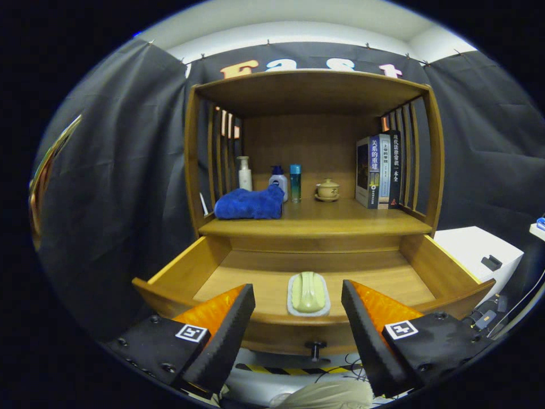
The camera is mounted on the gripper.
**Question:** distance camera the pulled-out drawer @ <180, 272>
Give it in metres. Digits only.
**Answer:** 0.297

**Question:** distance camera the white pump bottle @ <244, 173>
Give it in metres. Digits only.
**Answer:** 0.624

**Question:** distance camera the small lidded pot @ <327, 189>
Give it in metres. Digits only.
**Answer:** 0.593

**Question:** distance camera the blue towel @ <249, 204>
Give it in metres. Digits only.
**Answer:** 0.438

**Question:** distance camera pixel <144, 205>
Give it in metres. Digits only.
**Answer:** 0.866

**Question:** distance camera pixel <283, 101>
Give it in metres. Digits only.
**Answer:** 0.484

